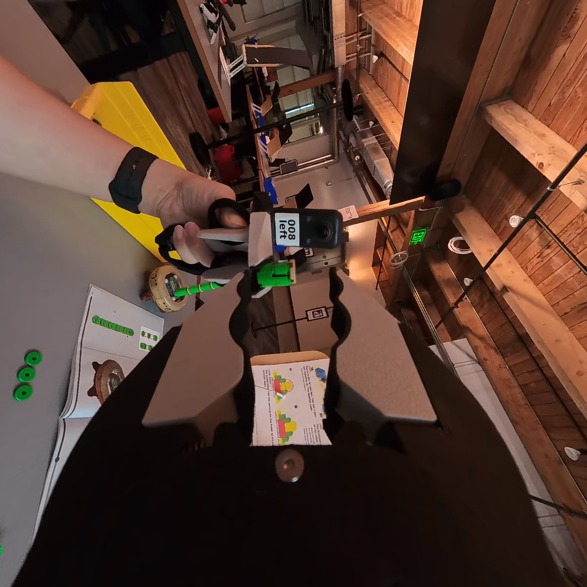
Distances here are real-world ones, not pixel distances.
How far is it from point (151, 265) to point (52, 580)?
1.957 ft

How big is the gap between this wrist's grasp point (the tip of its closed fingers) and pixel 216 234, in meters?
0.069

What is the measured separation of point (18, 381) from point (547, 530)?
5.301 meters

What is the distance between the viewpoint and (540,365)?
297.2 centimetres

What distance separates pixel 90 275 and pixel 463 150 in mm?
3996

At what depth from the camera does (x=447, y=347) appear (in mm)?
4454

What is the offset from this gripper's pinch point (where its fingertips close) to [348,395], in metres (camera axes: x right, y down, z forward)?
(0.017, 0.042, -0.084)

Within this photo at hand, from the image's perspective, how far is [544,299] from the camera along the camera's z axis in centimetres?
269.7

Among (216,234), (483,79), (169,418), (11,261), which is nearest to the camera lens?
(169,418)

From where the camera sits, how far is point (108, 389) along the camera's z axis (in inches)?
14.51

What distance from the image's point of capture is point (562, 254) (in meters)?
2.420

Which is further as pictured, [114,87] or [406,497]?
[114,87]

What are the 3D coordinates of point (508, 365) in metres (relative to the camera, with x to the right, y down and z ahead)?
(3.077, 1.026, 3.524)

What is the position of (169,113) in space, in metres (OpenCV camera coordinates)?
(-1.268, -1.843, 2.518)

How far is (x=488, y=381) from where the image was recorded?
4080 mm

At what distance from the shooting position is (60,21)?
4.442 feet

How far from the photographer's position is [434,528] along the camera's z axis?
4.2 cm

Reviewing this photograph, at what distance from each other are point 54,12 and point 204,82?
887 millimetres

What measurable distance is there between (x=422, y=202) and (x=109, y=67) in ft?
12.394

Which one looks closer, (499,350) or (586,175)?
(586,175)

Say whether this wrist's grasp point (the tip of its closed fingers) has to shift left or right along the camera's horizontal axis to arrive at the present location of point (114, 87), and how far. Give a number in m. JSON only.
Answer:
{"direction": "left", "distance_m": 0.330}

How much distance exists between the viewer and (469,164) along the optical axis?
127.52 inches

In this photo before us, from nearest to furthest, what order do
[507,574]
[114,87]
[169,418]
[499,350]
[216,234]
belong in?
[507,574] < [169,418] < [216,234] < [114,87] < [499,350]

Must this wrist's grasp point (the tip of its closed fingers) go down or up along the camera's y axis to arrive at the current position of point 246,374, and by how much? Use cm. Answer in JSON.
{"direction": "down", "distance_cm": 3.8}

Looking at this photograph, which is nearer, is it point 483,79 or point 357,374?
point 357,374

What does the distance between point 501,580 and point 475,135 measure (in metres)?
4.047

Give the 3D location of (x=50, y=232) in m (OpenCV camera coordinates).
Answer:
(-0.346, -0.087, 0.350)
